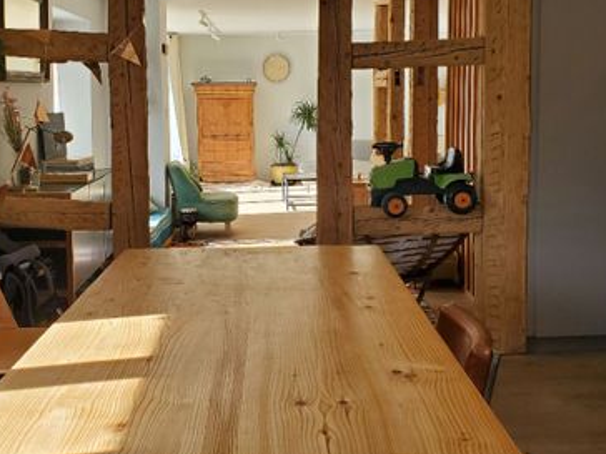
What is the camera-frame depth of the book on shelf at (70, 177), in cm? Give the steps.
Opposite edges: (40, 177), (94, 177)
Real span parallel to the image plane ≈ 30.9 cm
Span in the image = 94 - 40 = 54 px
Focal length ≈ 780 px
Distance = focal length · real span / span in the image = 780 · 30.9 / 54 = 446.3 cm
